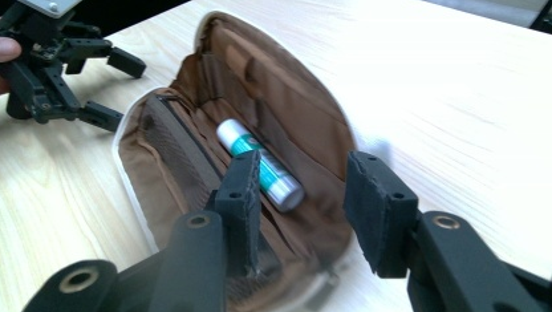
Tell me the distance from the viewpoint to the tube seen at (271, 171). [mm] 211
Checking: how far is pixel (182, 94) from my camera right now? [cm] 27.2
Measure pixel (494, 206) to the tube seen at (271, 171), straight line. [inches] 6.7
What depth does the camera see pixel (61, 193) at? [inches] 10.2
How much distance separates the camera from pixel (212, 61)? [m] 0.252
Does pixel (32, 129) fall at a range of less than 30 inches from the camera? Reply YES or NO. YES
